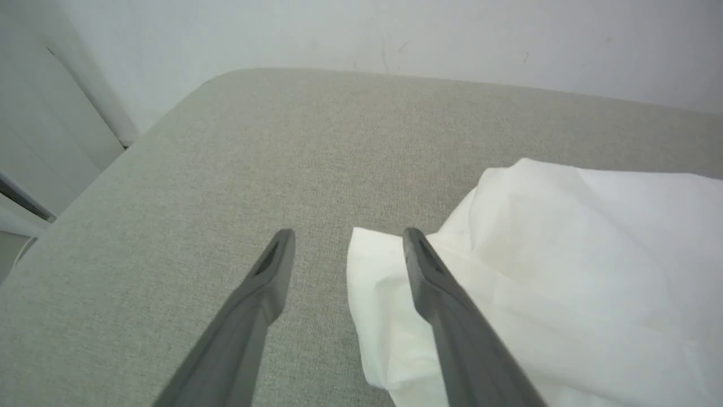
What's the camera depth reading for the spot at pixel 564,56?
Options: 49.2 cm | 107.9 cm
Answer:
49.2 cm
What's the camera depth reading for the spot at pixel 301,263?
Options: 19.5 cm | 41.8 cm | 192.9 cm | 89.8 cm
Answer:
19.5 cm
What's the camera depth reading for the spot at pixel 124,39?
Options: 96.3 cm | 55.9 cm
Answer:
55.9 cm
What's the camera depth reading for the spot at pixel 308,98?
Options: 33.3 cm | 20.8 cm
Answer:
33.3 cm
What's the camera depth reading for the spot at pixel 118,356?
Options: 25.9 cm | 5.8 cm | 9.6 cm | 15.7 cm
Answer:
15.7 cm
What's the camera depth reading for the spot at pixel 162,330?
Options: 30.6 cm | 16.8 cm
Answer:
16.8 cm
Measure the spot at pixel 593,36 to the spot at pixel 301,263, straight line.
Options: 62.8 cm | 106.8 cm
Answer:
62.8 cm
